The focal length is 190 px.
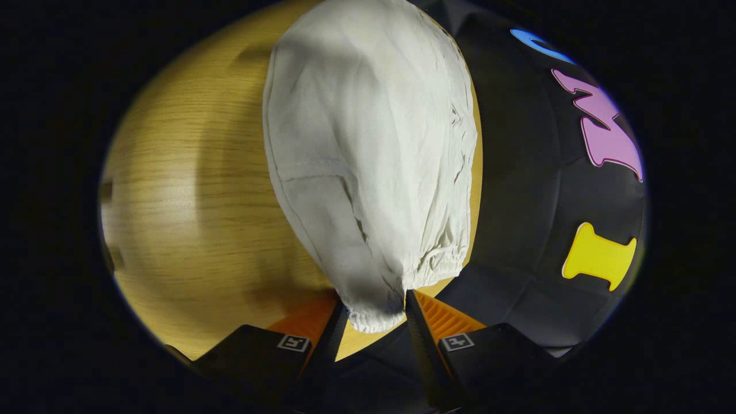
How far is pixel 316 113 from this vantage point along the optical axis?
0.275ft

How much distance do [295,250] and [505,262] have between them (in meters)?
0.545

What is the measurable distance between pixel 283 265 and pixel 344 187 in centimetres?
6.3

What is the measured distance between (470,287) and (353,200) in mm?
546

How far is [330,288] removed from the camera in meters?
0.120

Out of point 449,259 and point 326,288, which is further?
point 449,259

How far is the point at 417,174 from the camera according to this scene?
0.521ft

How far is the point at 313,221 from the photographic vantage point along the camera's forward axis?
0.317 feet

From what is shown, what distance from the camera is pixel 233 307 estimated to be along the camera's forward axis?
70 mm

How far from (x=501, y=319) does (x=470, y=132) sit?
23.12 inches

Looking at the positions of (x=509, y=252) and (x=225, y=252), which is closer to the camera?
(x=225, y=252)

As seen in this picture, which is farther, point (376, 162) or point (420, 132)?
point (420, 132)

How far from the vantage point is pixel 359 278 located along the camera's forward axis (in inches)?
4.47

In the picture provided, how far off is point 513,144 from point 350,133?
51.0 cm

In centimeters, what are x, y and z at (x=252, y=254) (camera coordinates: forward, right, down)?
(7.8, -6.0, 2.5)

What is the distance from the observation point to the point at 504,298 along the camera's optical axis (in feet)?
1.219

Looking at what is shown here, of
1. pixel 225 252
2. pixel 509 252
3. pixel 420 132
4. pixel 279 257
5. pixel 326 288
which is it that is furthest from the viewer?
pixel 509 252

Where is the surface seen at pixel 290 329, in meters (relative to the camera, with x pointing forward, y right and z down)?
(0.071, -0.041, 0.070)

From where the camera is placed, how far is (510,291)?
36.3 centimetres

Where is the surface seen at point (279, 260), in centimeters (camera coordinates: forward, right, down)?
(9.1, -5.0, 3.1)

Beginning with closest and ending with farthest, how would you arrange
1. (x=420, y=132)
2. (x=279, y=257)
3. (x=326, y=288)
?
(x=279, y=257) < (x=326, y=288) < (x=420, y=132)

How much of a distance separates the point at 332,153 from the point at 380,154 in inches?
1.47

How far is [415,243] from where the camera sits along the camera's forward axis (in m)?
0.162
